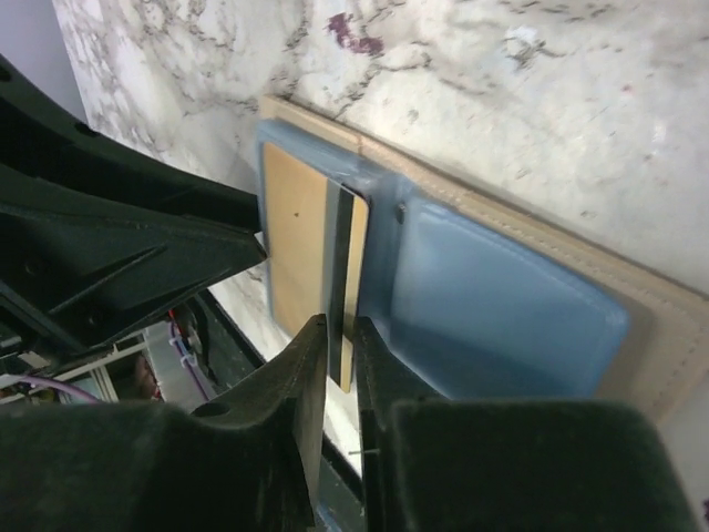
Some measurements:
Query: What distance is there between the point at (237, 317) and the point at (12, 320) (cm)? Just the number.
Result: 16.0
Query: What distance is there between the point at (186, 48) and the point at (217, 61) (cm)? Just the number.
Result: 3.7
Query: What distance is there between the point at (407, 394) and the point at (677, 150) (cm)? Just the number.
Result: 6.4
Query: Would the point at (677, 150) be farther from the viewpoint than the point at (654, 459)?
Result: yep
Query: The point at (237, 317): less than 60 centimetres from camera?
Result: yep
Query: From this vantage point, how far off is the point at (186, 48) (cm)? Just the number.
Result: 22.2
